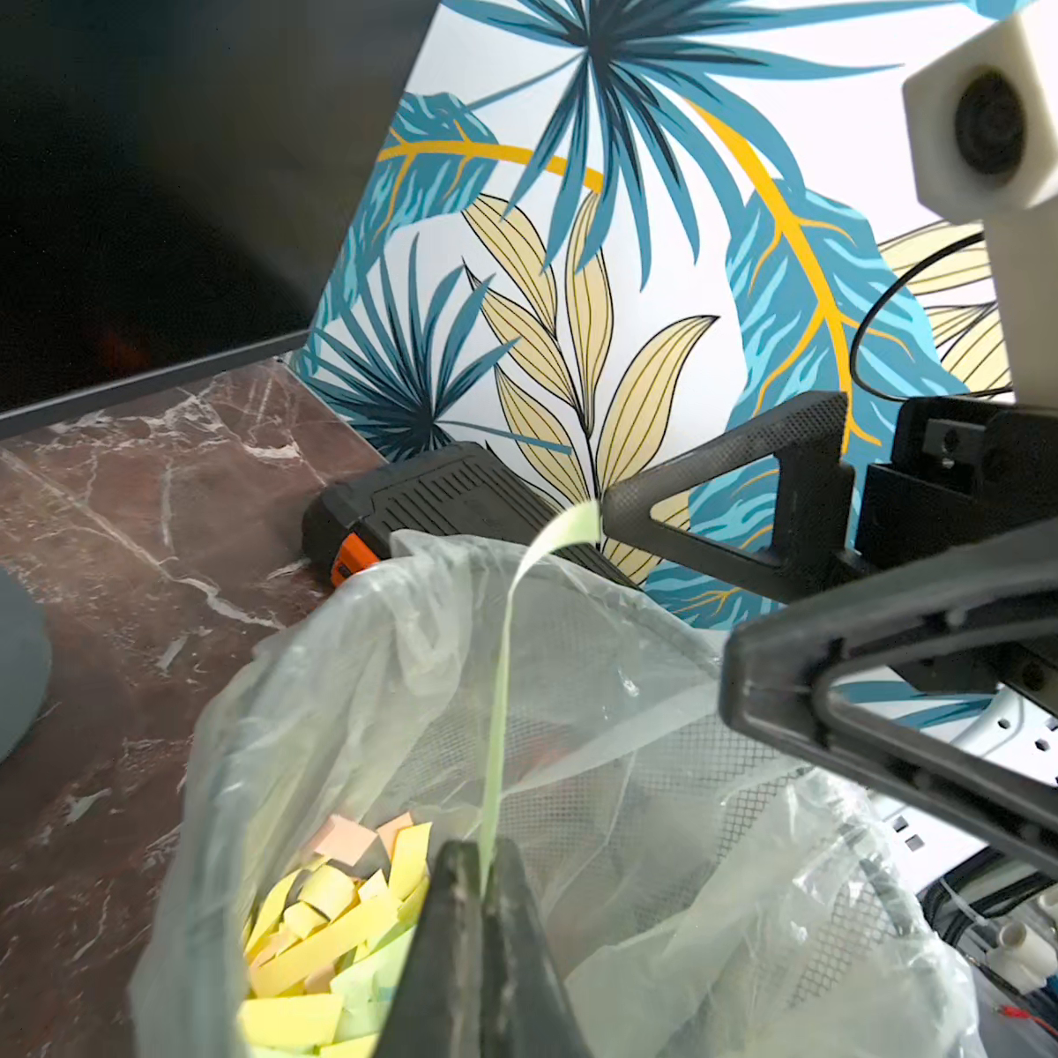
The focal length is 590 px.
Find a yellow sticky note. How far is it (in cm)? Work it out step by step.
Position in the image: (408, 872)
Edge pixels: (403, 900), (415, 826)
Apparent span = √((415 - 403)² + (900 - 826)²) = 75 px
Physical span ≈ 4.4 cm
Depth = focal length · physical span / apparent span = 590 · 4.4 / 75 = 34.6 cm
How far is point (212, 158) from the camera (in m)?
0.288
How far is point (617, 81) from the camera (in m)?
0.562
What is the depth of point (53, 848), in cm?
32.7
